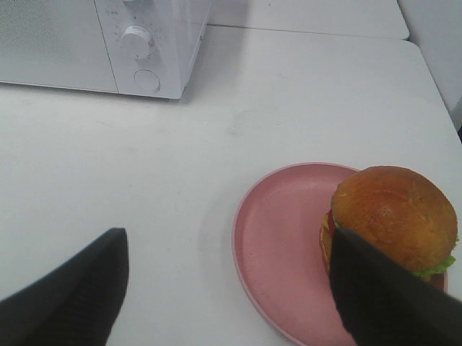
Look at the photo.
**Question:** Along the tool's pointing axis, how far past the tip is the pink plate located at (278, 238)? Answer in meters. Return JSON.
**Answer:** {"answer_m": 0.230}

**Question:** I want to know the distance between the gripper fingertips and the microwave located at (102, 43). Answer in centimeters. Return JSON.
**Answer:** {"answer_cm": 42.5}

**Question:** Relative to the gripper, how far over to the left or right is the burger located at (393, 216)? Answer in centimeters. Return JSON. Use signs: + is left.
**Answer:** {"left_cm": -12.4}

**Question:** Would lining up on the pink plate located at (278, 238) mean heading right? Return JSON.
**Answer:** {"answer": true}

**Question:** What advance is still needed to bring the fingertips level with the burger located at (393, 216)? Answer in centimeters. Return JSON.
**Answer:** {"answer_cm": 13.5}

